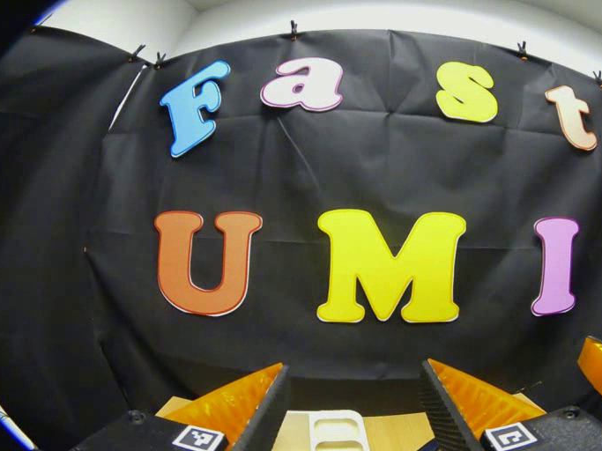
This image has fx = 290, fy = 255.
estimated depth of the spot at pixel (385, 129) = 63.3cm
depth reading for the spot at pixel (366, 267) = 58.0cm
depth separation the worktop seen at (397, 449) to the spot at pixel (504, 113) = 13.2cm
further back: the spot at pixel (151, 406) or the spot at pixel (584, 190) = The spot at pixel (151, 406)
